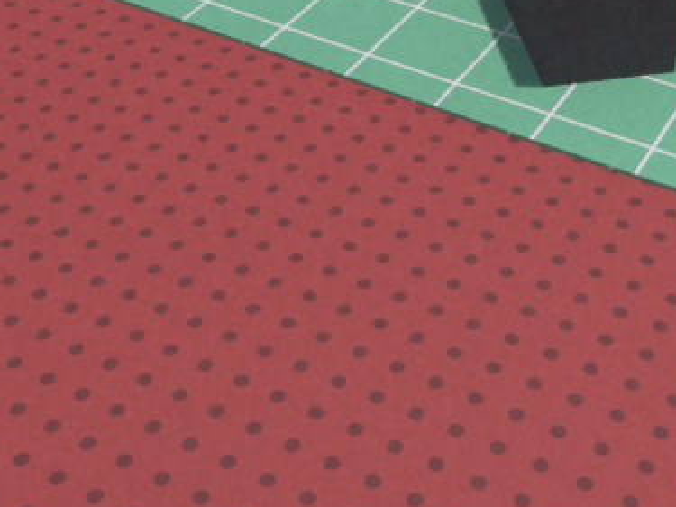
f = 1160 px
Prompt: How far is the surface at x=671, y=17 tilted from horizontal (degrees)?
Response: roughly 90 deg

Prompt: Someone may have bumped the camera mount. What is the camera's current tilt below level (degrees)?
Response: roughly 44 deg

